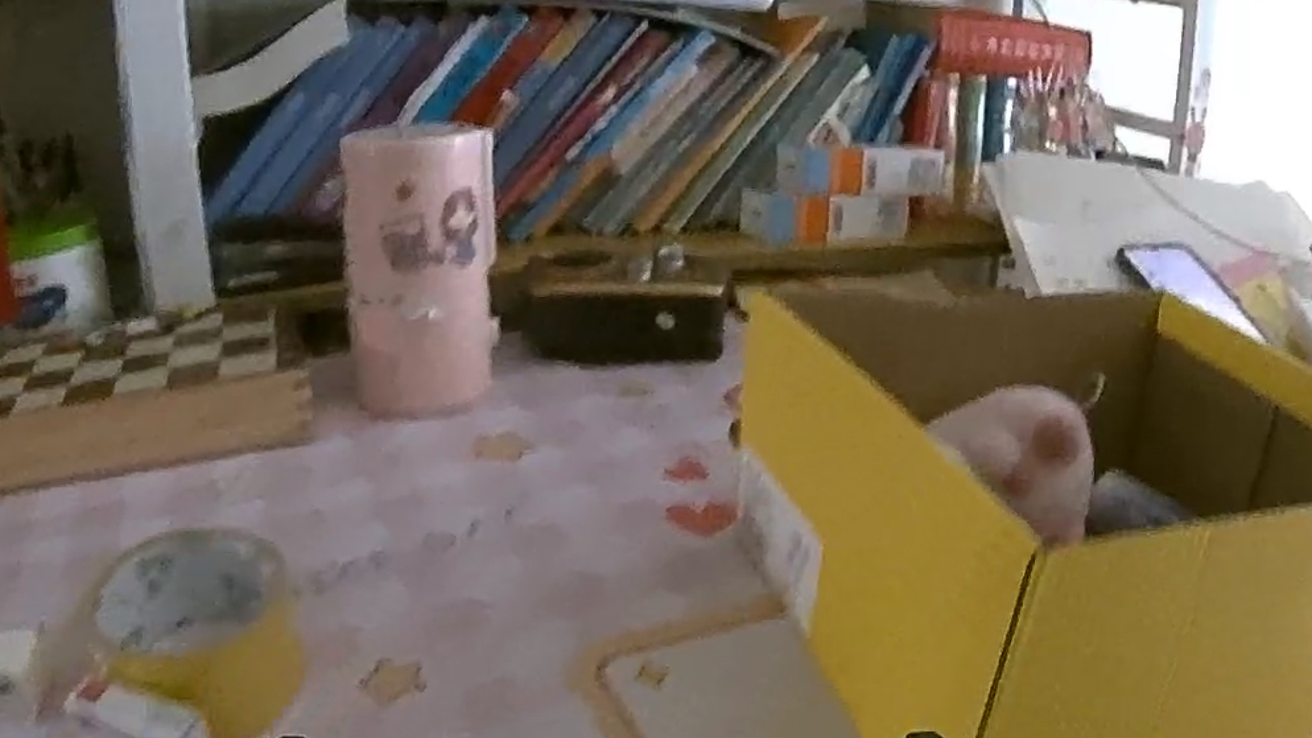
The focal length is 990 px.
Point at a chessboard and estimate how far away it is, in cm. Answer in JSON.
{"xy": [79, 398], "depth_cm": 48.4}
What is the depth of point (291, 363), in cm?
52.4
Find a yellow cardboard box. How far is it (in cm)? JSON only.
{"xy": [1137, 615], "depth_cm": 24.5}
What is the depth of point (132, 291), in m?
0.73
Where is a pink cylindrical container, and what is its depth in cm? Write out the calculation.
Position in the image: (419, 266)
Edge pixels: (344, 272), (491, 269)
Size in pixels = sqrt((491 - 344)**2 + (272 - 269)**2) = 147 px
True size ~ 8.4 cm
Depth = focal length * true size / size in pixels = 990 * 8.4 / 147 = 56.6 cm
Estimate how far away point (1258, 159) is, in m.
1.26
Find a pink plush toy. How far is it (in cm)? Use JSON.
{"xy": [1026, 450], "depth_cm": 39.9}
